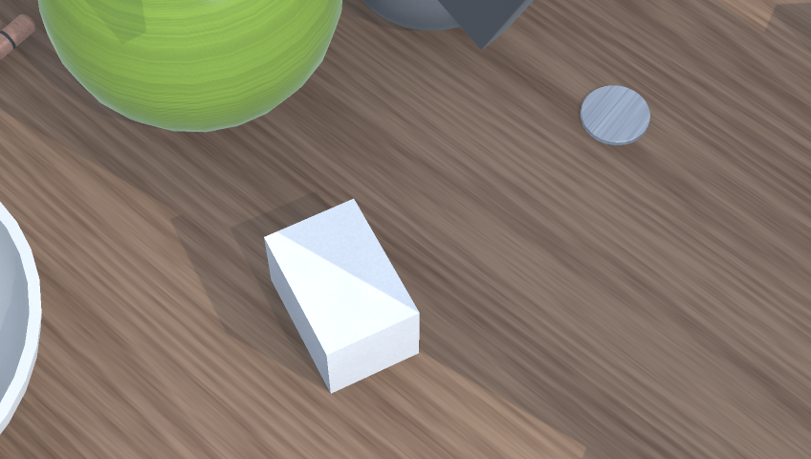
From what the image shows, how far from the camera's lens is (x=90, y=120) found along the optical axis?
435 mm

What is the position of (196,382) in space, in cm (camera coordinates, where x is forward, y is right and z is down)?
(39.3, -5.5, 4.1)

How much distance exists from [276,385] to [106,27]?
0.338 ft

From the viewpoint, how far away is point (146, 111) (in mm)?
396

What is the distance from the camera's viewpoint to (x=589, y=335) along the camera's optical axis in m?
0.400

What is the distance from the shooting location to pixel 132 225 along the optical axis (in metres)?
0.417

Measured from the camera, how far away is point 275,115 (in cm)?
43.6

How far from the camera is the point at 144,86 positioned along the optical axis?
1.266ft

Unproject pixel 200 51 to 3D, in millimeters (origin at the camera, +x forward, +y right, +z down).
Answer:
(378, -52, -45)

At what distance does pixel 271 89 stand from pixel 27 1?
4.18 inches

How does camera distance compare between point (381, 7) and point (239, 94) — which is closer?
point (239, 94)

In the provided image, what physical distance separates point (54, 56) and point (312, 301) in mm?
128

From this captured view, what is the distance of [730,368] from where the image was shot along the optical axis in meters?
0.395

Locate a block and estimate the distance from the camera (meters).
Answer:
[342,295], 0.379 meters

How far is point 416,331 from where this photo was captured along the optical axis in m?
0.385

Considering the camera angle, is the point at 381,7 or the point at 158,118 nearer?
the point at 158,118

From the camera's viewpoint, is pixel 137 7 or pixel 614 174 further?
pixel 614 174

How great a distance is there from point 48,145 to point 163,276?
0.187 feet
